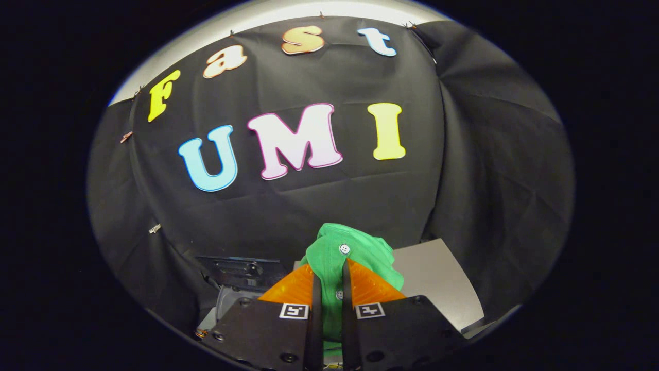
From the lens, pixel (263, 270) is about 42cm away.
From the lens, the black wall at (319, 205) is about 79cm away.
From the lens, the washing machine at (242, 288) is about 49cm away.
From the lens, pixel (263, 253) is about 85cm away.
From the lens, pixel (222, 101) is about 49cm away.
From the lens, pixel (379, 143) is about 71cm away.
